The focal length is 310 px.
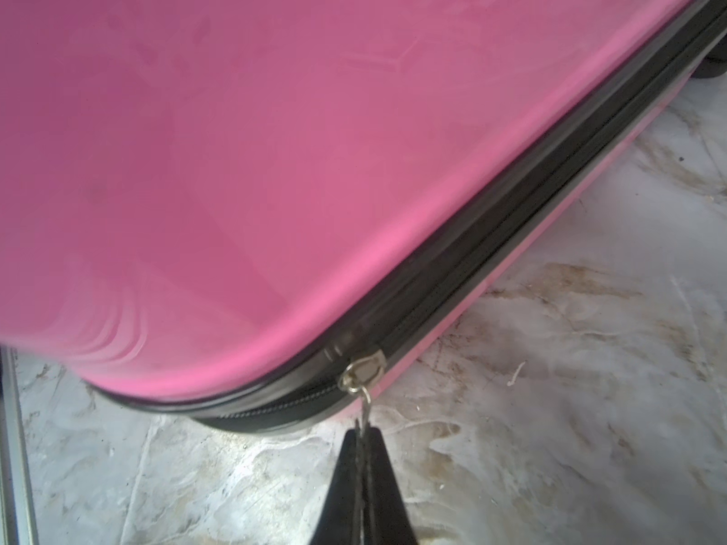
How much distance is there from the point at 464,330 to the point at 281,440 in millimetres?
141

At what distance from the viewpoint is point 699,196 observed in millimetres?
217

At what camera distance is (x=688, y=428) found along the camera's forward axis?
166 mm

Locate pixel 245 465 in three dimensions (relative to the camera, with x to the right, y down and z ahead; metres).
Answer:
(-0.079, 0.120, 0.204)

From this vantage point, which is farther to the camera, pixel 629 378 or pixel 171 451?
pixel 171 451

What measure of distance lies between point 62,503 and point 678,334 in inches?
16.72

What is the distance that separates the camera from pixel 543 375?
0.625 ft

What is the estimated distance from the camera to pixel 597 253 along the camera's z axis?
0.215 meters

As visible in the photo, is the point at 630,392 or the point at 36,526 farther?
the point at 36,526

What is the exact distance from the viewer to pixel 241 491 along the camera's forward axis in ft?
0.649

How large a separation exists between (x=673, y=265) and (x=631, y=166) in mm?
81

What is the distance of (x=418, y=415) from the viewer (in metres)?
0.195

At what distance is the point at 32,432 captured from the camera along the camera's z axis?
0.248m

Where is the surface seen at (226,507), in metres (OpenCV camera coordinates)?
(-0.088, 0.140, 0.196)

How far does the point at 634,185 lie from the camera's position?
0.231 meters

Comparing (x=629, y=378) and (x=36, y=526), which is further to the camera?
(x=36, y=526)
